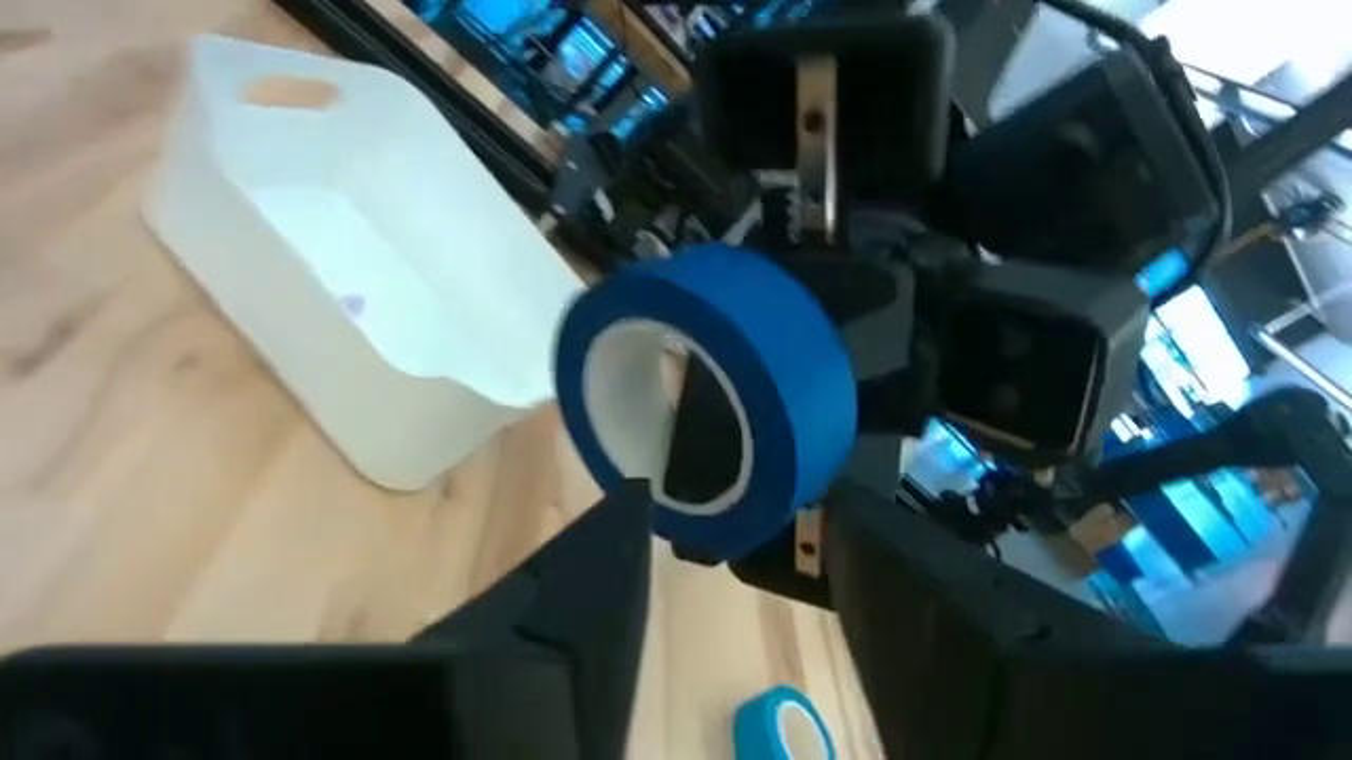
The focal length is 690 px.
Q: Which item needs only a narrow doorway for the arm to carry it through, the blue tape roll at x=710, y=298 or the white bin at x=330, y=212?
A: The blue tape roll
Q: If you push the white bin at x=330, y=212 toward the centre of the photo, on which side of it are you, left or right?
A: Left
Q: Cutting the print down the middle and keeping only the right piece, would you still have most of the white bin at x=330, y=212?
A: No
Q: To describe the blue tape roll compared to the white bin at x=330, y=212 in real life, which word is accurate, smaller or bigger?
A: Smaller
